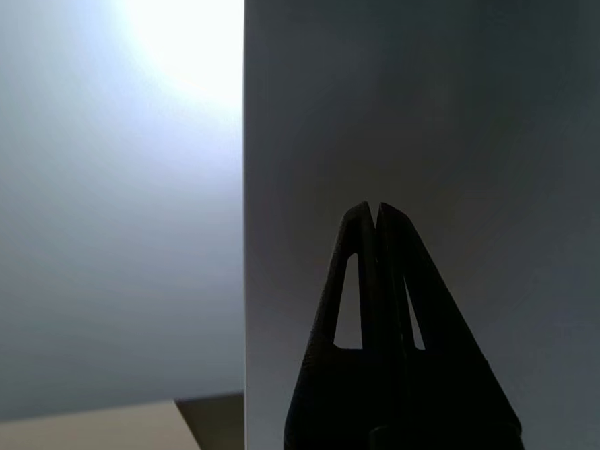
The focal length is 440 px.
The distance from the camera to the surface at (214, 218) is 52.4 cm.
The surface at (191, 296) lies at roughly 58.0 cm from the camera.
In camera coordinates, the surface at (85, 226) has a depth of 54.2 cm.
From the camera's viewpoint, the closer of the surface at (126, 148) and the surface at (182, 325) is the surface at (126, 148).
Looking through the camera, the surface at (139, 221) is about 53.4 cm away.
